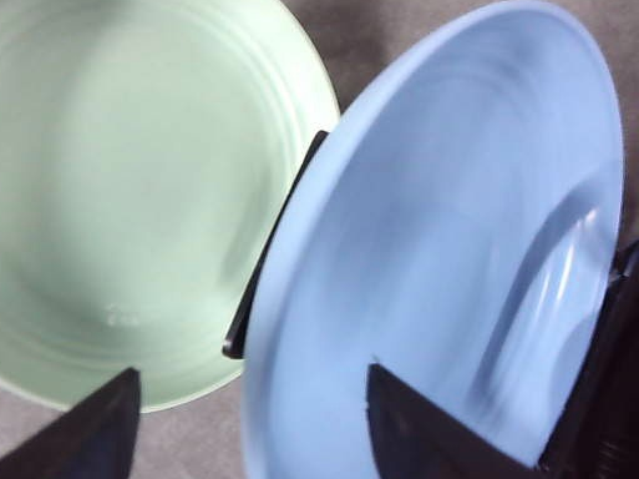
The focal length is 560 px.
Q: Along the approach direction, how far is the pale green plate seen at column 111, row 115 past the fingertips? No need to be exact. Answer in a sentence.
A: Projected onto the approach axis, the distance from the fingertips to the pale green plate seen at column 111, row 115 comes to 6 inches.
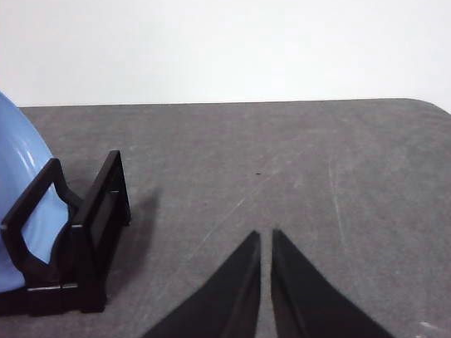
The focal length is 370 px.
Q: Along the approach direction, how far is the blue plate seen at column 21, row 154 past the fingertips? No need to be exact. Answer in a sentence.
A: Projected onto the approach axis, the distance from the fingertips to the blue plate seen at column 21, row 154 comes to 9 inches.
